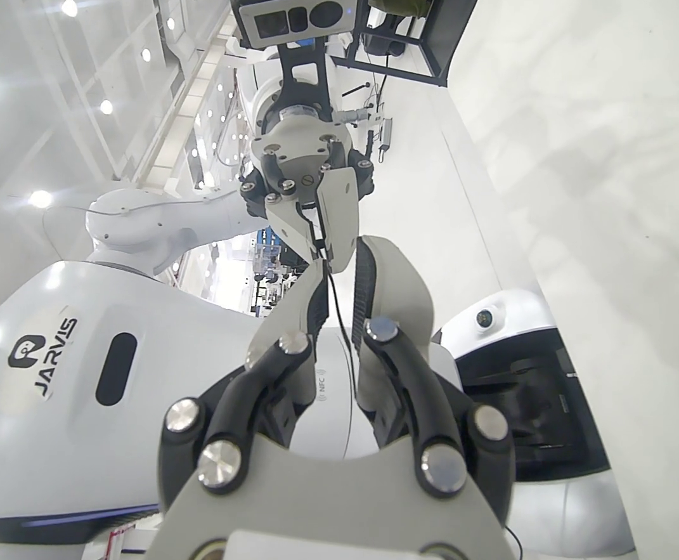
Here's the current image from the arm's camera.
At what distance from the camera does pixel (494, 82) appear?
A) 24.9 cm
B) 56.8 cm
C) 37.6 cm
C
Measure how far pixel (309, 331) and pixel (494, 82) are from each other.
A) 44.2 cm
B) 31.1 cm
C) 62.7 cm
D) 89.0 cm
A
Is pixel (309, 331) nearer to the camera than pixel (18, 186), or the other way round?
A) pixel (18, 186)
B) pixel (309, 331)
B
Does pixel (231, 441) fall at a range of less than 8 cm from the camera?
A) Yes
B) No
A
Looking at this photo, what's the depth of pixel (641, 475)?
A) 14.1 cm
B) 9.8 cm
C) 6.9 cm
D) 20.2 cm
D
